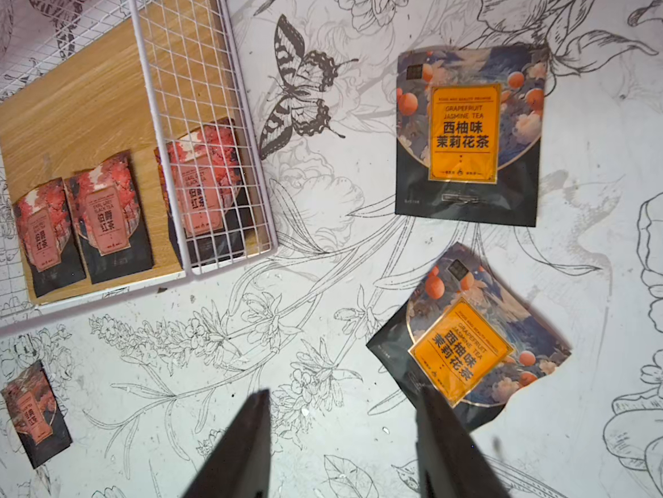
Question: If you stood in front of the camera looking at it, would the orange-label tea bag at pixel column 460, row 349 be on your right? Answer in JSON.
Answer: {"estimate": "no"}

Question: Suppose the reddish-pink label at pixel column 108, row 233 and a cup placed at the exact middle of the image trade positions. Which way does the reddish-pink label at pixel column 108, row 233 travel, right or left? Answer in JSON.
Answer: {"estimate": "right"}

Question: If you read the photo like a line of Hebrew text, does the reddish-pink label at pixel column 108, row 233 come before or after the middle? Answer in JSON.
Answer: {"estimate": "after"}

